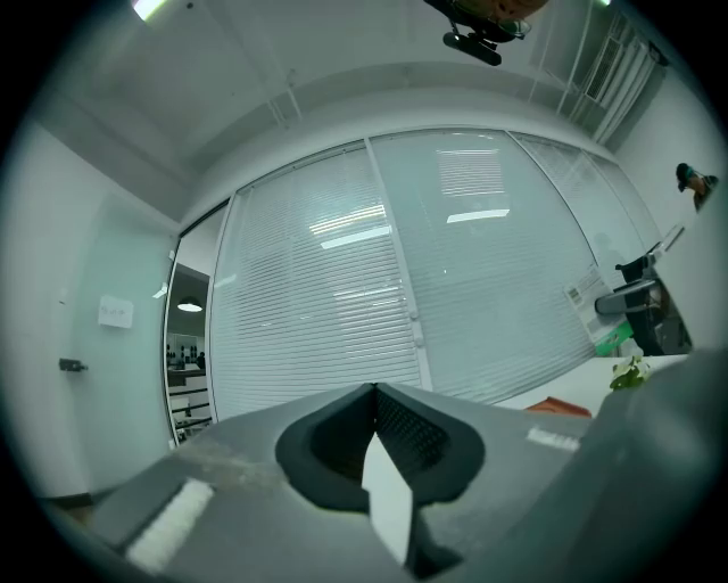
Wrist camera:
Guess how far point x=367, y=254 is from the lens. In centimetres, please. 70.2 centimetres
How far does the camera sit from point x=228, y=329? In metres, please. 0.751 metres
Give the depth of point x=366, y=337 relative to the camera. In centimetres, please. 62.5 centimetres
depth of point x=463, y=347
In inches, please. 21.8 inches
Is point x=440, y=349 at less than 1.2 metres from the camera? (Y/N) Y
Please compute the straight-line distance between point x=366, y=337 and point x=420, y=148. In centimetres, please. 105.4 centimetres
